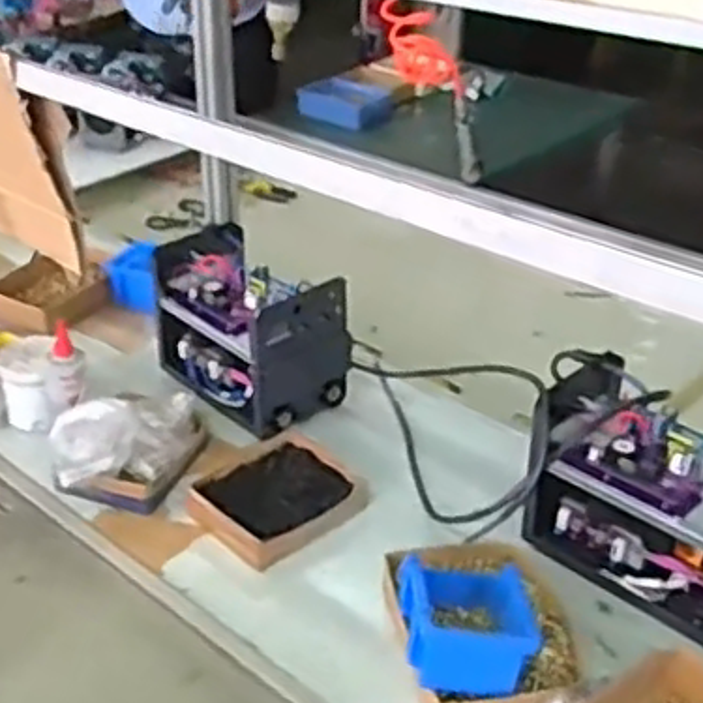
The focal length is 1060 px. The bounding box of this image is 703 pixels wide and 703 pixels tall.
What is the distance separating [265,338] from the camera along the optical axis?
1.35 meters

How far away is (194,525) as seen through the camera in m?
1.29

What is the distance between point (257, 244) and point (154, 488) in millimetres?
944

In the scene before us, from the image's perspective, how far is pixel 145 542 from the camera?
1262 millimetres

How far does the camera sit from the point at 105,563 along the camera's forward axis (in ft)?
3.77

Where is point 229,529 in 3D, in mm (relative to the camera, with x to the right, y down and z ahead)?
(-145, 210, 1255)

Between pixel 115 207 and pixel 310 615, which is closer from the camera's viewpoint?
pixel 310 615

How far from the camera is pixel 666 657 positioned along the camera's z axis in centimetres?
102.8

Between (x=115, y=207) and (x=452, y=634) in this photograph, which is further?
(x=115, y=207)

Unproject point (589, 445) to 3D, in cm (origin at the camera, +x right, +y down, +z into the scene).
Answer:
(25.1, 9.9, 116.5)

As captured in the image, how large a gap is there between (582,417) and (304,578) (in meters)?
0.36

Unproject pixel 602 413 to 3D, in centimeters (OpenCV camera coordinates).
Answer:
(27.1, 6.7, 119.1)

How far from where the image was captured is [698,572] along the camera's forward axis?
1.17 metres

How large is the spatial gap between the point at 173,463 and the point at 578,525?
0.49 m

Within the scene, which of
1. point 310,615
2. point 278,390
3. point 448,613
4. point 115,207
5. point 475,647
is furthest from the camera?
point 115,207

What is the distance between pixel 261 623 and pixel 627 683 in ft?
1.32

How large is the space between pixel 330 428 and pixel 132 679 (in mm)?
476

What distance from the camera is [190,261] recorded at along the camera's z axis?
4.914 ft

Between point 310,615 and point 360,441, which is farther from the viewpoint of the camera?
point 360,441

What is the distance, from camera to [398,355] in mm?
1845

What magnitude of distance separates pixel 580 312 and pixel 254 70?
1190 millimetres

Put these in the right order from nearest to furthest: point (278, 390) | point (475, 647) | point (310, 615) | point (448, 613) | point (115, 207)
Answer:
point (475, 647)
point (448, 613)
point (310, 615)
point (278, 390)
point (115, 207)

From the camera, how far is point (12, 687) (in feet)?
3.56
